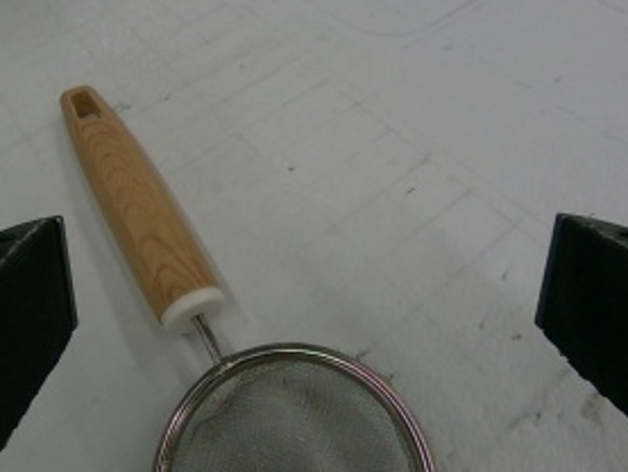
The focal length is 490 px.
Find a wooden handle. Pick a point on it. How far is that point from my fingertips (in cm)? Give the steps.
Where the fingertips would meet: pixel (290, 241), depth ≈ 11.2 cm
Wooden handle: pixel (137, 207), depth ≈ 15.9 cm
Forward = object depth - fingertip depth = 15.9 - 11.2 = 4.7 cm
Right of the fingertips ≈ -4.6 cm
Down from the fingertips ≈ -0.8 cm
Straight-line distance = √(forward² + right² + down²) = √(4.7² + (-4.6)² + (-0.8)²) = 6.6 cm
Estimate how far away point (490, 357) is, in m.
0.140
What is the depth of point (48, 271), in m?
0.082
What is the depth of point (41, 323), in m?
0.079
